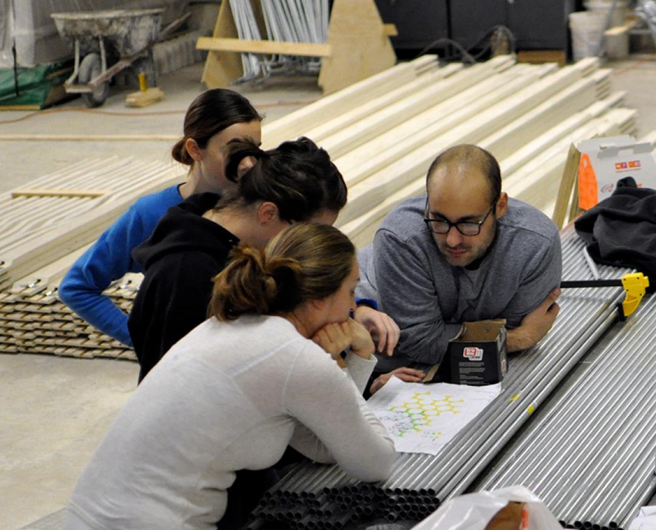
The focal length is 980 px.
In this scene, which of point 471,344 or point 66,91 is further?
point 66,91

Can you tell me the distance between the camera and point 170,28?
12.3m

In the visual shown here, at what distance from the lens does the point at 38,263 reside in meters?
5.80

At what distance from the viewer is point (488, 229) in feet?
9.93

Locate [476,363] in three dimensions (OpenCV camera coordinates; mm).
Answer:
(449, 296, 2959)

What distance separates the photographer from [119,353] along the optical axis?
17.3 ft

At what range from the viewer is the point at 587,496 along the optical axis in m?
2.38

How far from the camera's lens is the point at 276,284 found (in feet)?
7.28

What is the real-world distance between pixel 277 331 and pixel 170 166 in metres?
5.29

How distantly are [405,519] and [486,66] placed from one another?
734cm

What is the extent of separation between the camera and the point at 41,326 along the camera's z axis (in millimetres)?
5383

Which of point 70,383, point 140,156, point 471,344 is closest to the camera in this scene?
point 471,344

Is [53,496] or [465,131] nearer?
[53,496]

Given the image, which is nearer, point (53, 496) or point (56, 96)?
point (53, 496)

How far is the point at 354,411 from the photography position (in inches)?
88.0

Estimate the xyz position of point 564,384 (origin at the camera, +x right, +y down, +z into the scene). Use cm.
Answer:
(73, 37, 305)

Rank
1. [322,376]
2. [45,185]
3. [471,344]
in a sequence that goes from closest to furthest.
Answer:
[322,376], [471,344], [45,185]

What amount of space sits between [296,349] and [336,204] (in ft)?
2.02

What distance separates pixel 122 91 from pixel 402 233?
9389 mm

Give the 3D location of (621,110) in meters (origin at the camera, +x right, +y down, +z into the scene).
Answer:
(2.55, -1.34, 8.51)

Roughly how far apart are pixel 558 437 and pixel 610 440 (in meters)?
0.14

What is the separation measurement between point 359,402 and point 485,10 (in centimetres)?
924

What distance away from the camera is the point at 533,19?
10.8 m
